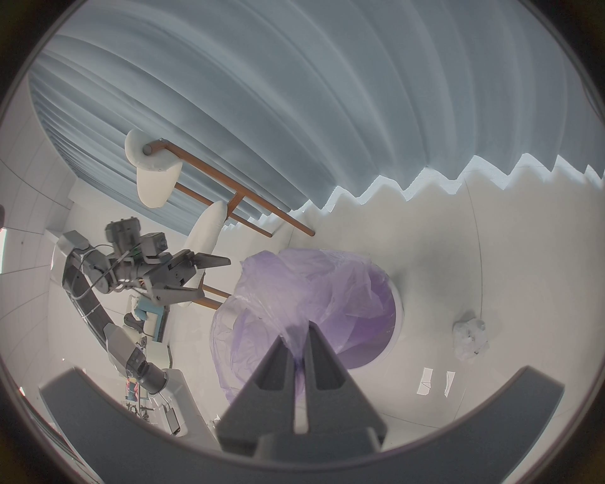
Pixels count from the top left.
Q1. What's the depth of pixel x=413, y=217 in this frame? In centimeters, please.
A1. 48.4

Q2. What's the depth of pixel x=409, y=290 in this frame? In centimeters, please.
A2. 41.6

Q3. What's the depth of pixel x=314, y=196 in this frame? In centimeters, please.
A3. 72.0

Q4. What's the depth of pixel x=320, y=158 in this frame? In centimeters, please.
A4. 58.4

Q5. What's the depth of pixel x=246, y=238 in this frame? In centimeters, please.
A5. 124.1

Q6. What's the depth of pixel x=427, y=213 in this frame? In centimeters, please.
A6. 45.3

